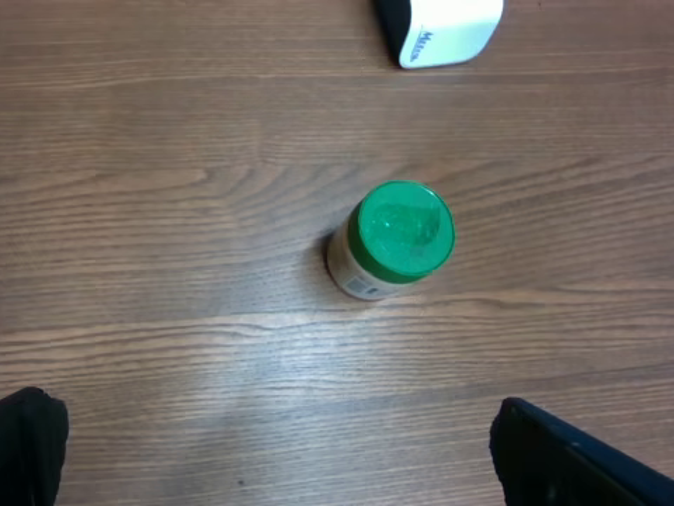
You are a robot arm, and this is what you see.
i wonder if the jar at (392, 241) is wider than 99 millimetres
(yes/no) no
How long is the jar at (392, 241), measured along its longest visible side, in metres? around 0.096 metres
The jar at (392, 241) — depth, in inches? around 11.3 inches
